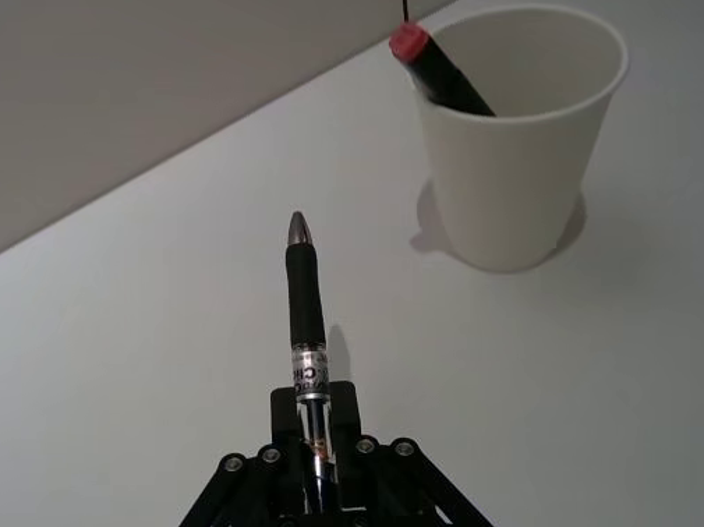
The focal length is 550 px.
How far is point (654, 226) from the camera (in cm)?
30.5
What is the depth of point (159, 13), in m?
0.386
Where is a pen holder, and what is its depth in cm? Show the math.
Pixel: (547, 64)
Edge pixels: (454, 249), (548, 5)
Size in pixels = sqrt((548 - 454)**2 + (249 - 5)**2) = 261 px
Real size ~ 13.4 cm
Distance = focal length * real size / size in pixels = 550 * 13.4 / 261 = 28.2 cm
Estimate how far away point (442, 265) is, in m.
0.317
